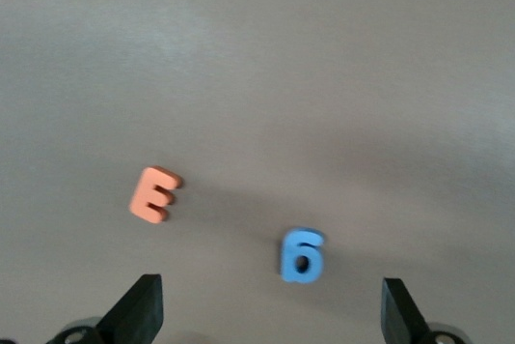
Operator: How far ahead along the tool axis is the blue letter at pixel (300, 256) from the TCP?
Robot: 66 mm
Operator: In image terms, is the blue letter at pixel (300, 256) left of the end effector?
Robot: Nope
